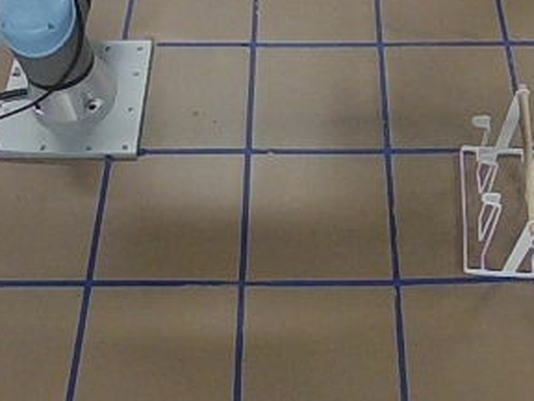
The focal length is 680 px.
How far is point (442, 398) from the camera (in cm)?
97.3
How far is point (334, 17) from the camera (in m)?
1.333
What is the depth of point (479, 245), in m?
1.072
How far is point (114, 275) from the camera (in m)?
1.070
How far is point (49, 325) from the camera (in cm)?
103.0
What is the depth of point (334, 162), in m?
1.171
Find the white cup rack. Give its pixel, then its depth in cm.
(508, 218), 111.0 cm
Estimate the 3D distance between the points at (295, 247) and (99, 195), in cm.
34.2
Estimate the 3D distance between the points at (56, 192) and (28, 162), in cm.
8.4
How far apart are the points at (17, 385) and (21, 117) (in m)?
0.463
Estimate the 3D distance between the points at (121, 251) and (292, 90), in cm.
41.6
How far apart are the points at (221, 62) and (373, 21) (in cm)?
30.5
